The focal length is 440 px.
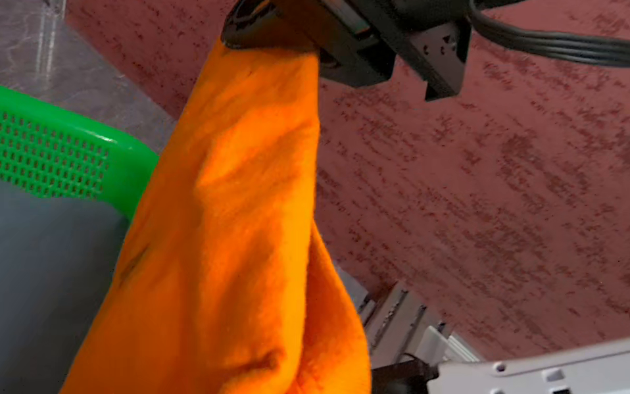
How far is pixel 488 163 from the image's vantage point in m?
0.553

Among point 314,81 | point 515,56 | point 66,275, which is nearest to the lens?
point 314,81

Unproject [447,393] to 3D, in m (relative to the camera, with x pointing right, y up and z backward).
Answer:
(0.077, -0.112, -0.284)

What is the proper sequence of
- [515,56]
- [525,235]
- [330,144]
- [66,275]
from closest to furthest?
[66,275] → [515,56] → [525,235] → [330,144]

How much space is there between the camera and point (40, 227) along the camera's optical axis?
369mm

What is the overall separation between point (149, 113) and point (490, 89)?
42.6 centimetres

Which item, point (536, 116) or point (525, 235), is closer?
point (536, 116)

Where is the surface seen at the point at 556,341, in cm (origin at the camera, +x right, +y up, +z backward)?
(27.3, -16.2, -58.5)

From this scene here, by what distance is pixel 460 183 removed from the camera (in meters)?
0.573

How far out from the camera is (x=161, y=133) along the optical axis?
0.602 meters

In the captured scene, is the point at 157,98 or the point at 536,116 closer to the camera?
the point at 536,116

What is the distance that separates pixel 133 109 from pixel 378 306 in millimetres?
423

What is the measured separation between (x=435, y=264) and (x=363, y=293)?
9.9 centimetres

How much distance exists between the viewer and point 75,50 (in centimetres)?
63.1

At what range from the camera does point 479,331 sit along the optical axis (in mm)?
621

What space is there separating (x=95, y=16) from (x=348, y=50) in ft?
2.344

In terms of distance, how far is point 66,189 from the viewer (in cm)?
39.7

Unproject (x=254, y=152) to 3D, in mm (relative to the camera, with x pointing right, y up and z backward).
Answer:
(-24, 16, -172)

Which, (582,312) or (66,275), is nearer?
(66,275)

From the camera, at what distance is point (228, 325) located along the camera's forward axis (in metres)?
0.119

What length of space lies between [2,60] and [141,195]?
1.047ft

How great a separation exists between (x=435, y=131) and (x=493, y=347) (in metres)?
0.274

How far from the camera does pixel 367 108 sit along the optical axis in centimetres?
58.7
